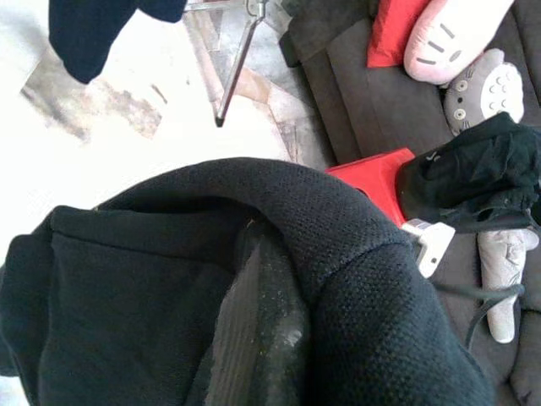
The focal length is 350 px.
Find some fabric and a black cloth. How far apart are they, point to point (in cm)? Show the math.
Fabric: pixel (450, 37), depth: about 94.6 cm
Black cloth: pixel (476, 183), depth: about 73.8 cm
Difference across the image: about 41.9 cm
Depth difference = 94.6 - 73.8 = 20.8 cm
Total distance = sqrt(difference across the image^2 + depth difference^2) = sqrt(41.9^2 + 20.8^2) = 46.8 cm
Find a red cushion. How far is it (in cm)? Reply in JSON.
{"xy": [397, 17], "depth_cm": 97.7}
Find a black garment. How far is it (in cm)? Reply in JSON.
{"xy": [113, 291], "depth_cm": 12.3}
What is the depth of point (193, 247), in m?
0.108
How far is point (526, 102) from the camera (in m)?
1.317
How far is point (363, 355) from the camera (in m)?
0.048
